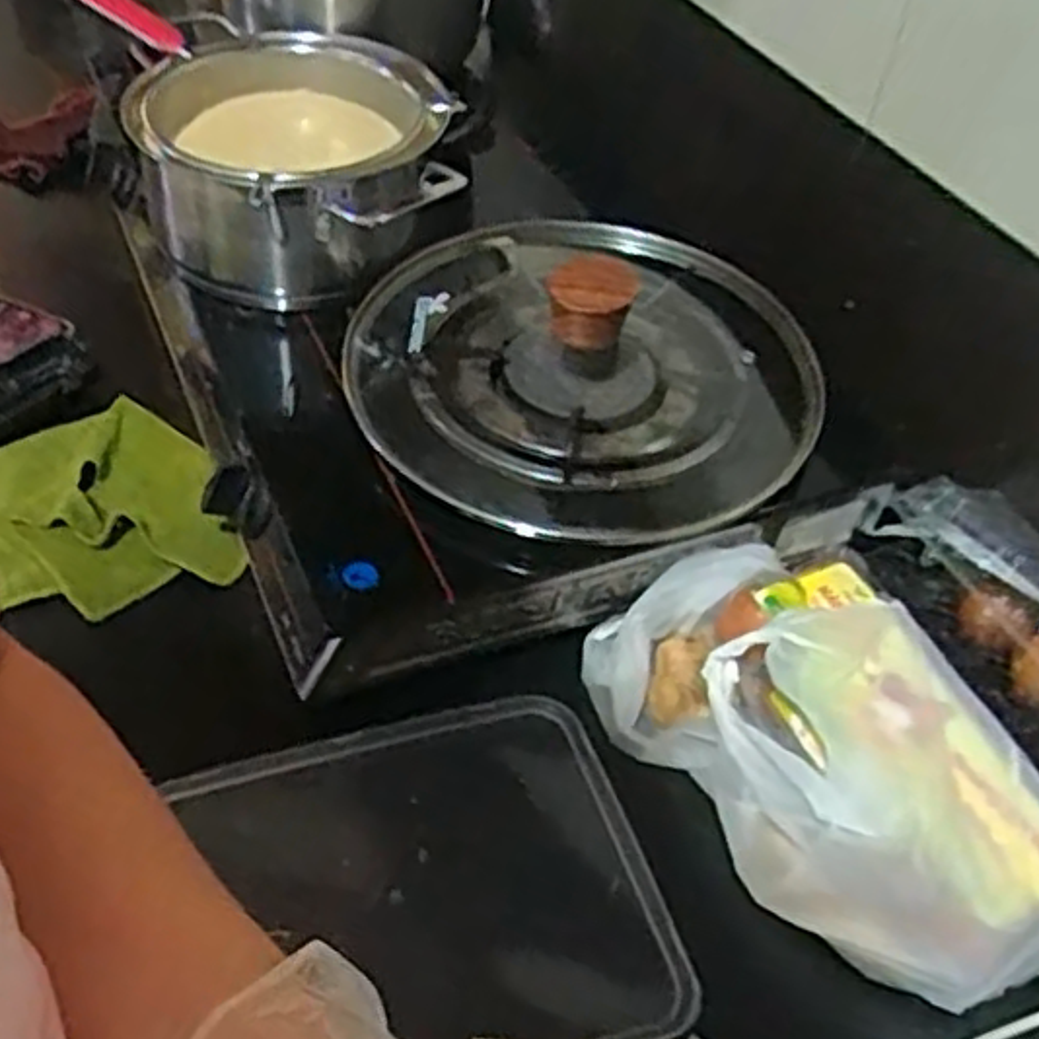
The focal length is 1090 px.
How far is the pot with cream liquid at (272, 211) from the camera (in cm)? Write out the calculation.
Endpoints: (135, 178), (467, 178)
Real span ≈ 22.5 cm
Span in the image = 467 - 135 = 332 px
Depth = focal length * real span / span in the image = 1090 * 22.5 / 332 = 73.9 cm
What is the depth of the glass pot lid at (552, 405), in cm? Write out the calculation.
Endpoints: (343, 338), (825, 418)
Real span ≈ 29.0 cm
Span in the image = sqrt((825 - 343)^2 + (418 - 338)^2) = 489 px
Depth = focal length * real span / span in the image = 1090 * 29.0 / 489 = 64.6 cm
